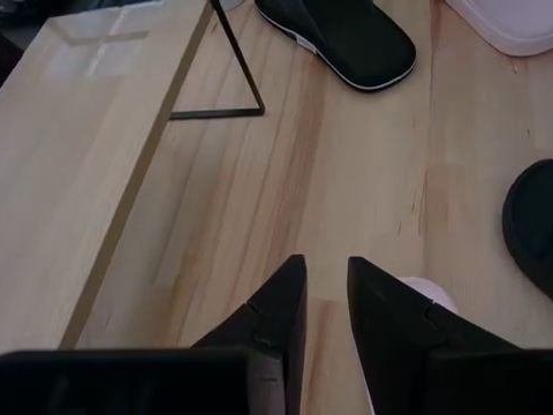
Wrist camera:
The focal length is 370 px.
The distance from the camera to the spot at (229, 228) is 38.4 cm.
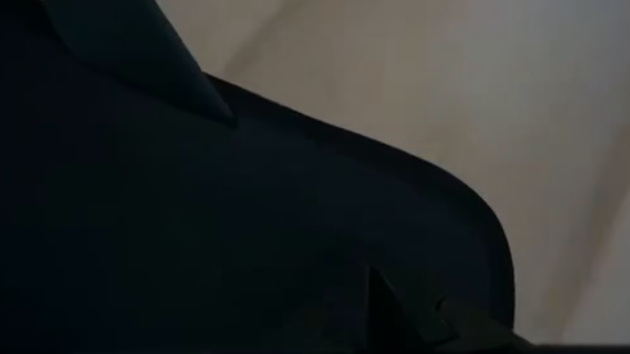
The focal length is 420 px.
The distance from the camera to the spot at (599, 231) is 13.7 cm.
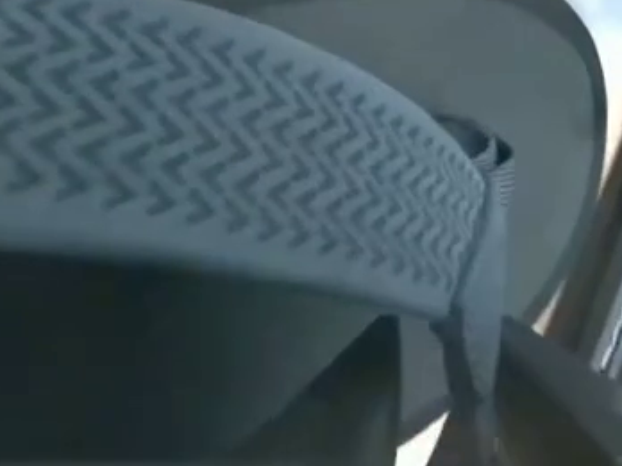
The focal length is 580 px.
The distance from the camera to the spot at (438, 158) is 7.9 cm.
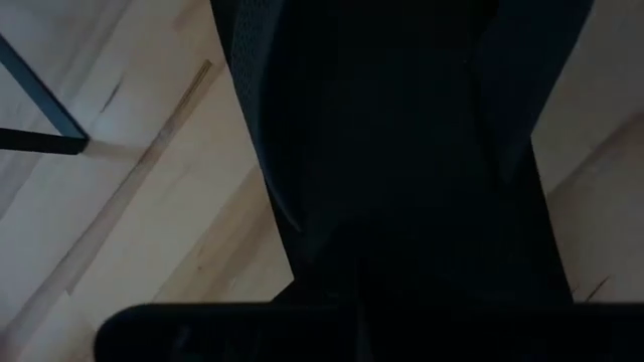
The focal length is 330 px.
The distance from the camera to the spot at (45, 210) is 18.0 cm.
